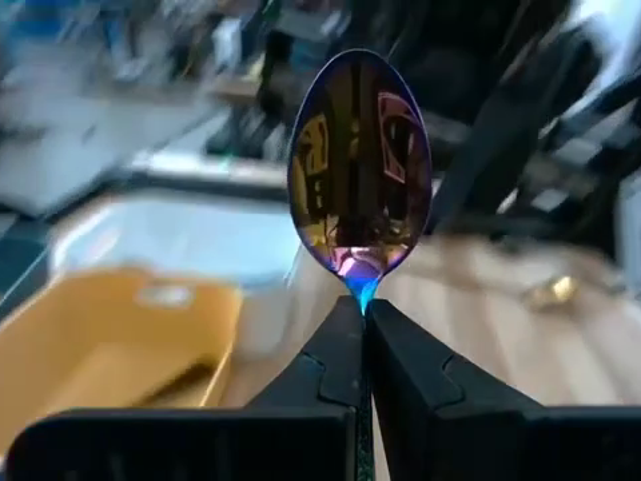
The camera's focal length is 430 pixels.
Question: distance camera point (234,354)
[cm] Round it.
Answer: 36 centimetres

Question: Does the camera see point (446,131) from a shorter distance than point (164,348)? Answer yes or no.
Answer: Yes

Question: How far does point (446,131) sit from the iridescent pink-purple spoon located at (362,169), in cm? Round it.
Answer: 11 centimetres

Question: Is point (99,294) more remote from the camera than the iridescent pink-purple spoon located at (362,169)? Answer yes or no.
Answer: Yes

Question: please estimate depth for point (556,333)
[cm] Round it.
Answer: 43 centimetres

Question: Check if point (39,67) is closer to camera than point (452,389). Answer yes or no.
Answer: No

